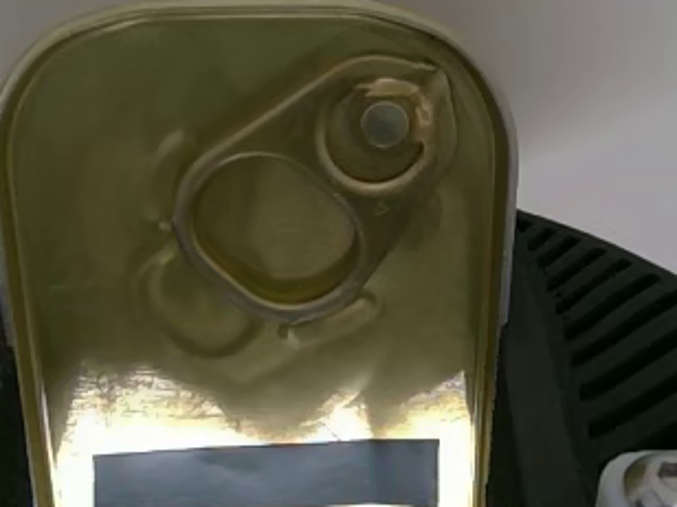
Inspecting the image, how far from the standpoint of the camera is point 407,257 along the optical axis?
0.306ft

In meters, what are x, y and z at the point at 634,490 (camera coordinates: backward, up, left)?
(-0.065, -0.017, -0.022)

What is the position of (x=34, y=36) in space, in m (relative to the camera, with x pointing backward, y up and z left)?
(-0.149, 0.038, 0.054)

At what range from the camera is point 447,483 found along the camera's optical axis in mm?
101

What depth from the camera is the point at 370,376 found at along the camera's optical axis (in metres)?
0.097

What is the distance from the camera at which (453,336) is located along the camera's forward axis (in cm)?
9.6

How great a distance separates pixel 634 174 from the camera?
0.165 metres

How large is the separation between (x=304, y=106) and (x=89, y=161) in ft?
0.074

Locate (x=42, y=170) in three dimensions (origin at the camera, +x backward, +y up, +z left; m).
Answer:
(-0.087, 0.009, 0.030)

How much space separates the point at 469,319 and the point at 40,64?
52 millimetres

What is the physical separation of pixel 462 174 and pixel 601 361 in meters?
0.023

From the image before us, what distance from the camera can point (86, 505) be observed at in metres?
0.099

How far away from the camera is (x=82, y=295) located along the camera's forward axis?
9.2 centimetres

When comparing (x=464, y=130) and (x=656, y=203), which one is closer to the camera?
(x=464, y=130)

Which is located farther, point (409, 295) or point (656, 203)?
point (656, 203)

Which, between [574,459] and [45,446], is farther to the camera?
[45,446]

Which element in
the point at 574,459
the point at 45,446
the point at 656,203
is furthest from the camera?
the point at 656,203

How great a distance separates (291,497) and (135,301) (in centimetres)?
2.9

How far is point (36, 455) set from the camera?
3.78 inches

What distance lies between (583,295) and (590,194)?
0.072 metres

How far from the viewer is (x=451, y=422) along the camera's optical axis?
0.099 meters

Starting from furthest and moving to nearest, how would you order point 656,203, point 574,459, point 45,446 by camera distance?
point 656,203, point 45,446, point 574,459
